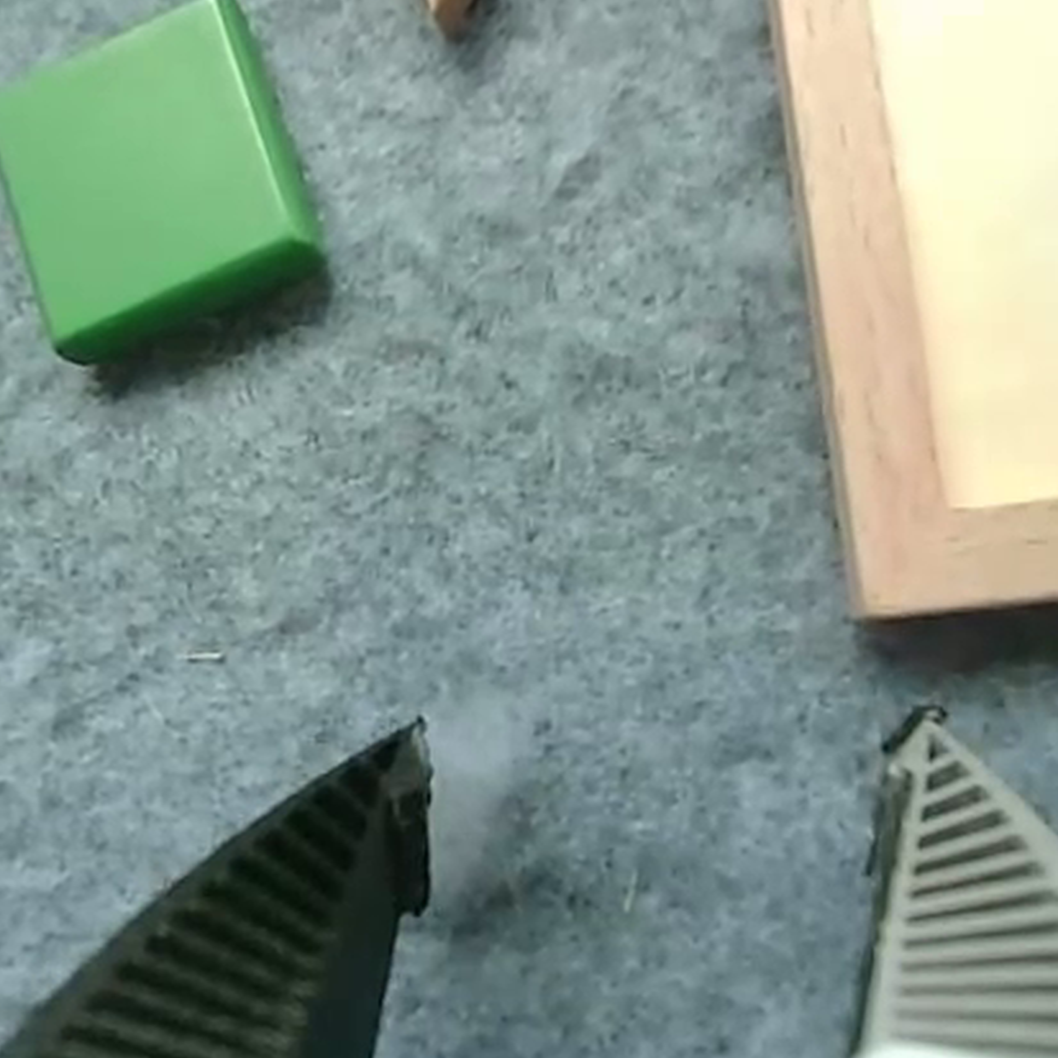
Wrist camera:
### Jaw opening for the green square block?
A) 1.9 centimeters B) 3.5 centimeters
B) 3.5 centimeters

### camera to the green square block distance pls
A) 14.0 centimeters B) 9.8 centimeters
A) 14.0 centimeters

